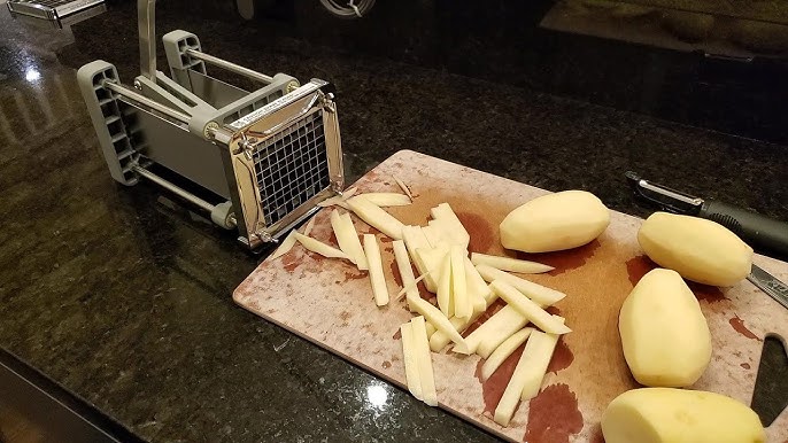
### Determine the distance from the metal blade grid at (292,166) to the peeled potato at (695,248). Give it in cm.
36.2

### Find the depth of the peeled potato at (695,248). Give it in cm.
75.4

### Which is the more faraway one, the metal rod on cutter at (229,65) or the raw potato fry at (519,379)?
metal rod on cutter

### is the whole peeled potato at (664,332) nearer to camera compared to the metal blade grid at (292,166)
yes

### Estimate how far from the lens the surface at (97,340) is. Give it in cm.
76.2

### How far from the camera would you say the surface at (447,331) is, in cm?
72.9

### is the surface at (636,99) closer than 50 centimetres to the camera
no

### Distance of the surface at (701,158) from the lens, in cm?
96.8

